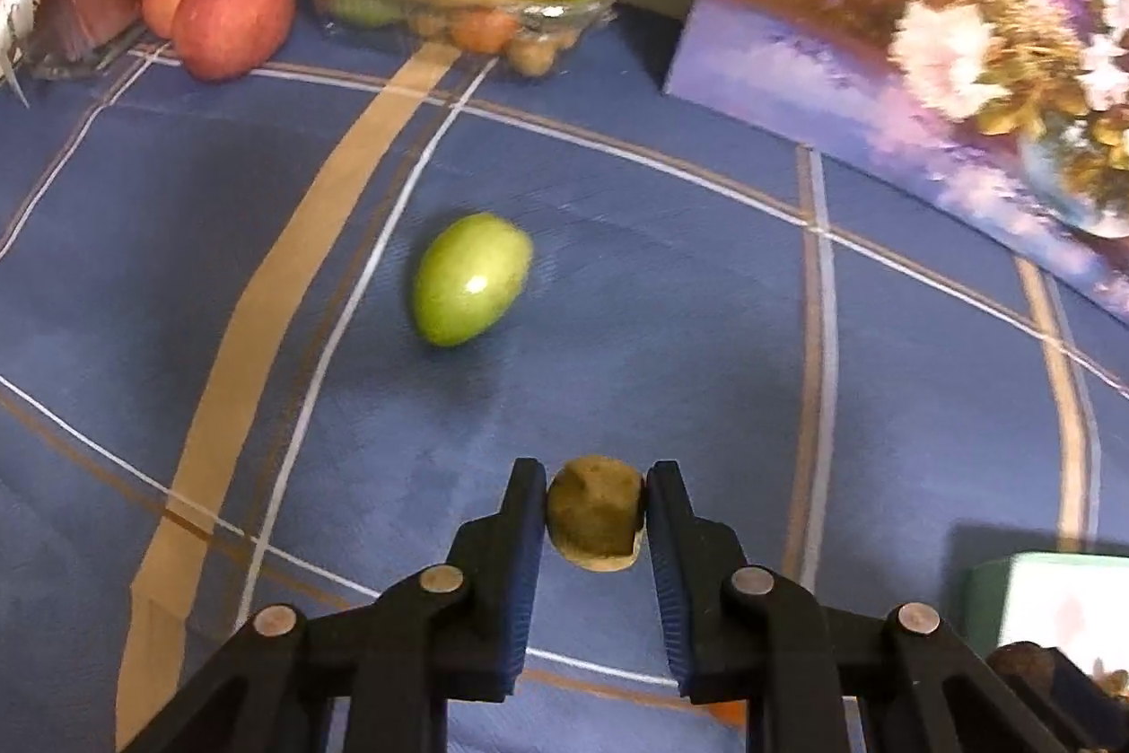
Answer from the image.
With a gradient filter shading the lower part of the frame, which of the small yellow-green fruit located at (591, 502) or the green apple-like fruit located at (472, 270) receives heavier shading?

The small yellow-green fruit

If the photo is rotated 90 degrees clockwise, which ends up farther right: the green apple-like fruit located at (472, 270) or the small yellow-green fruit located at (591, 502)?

The green apple-like fruit

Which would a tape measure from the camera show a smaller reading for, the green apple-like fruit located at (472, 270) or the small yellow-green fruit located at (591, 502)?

The small yellow-green fruit

